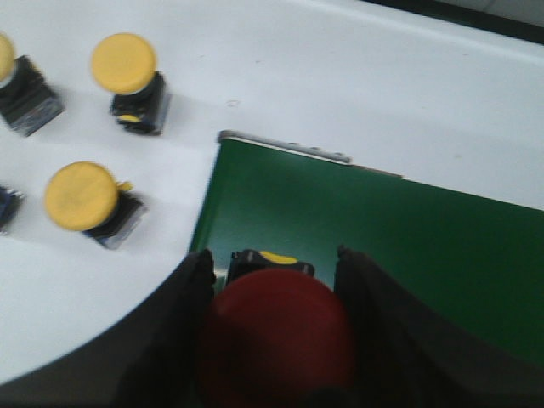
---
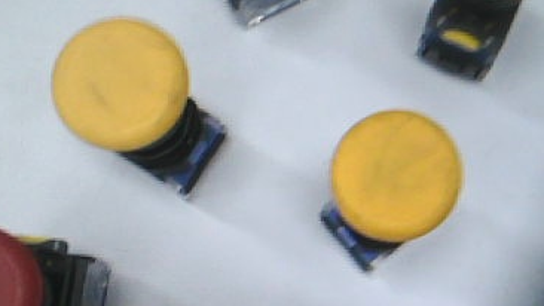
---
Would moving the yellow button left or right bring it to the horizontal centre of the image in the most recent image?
left
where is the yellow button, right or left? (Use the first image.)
left
